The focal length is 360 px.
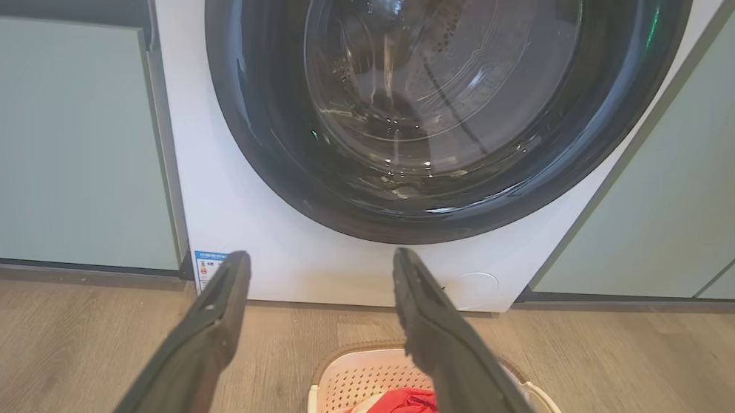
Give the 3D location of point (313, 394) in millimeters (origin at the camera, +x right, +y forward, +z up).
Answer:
(-62, 401, -213)

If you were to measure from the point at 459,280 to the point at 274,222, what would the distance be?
13.57 inches

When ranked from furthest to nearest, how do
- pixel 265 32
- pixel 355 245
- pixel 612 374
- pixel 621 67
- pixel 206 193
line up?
pixel 612 374, pixel 355 245, pixel 206 193, pixel 621 67, pixel 265 32

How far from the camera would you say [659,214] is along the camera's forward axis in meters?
0.64

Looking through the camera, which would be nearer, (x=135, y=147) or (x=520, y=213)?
(x=135, y=147)

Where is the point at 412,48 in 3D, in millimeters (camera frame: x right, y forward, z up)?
(50, 424, 180)

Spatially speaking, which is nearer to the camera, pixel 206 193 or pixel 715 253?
pixel 206 193

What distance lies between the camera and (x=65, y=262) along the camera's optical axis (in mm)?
547

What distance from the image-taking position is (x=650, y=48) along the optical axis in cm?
39.7

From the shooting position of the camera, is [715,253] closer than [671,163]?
No

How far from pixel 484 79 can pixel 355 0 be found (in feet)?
0.60

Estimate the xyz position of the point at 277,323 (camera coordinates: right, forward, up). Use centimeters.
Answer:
(-16.4, 64.6, -21.4)

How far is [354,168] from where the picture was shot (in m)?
0.48

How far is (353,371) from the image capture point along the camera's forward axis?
501 millimetres

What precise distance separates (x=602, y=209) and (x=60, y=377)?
88.9 cm

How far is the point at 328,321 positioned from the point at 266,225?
24.8cm

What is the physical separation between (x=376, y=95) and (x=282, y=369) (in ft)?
1.47

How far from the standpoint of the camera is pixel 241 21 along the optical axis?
1.093 feet

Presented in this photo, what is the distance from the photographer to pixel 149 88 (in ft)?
1.27

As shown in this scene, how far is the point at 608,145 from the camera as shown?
0.46 metres

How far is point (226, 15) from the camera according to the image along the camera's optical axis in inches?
12.75

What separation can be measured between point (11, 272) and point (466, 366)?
88.5 cm

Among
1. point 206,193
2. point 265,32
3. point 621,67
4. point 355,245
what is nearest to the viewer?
point 265,32
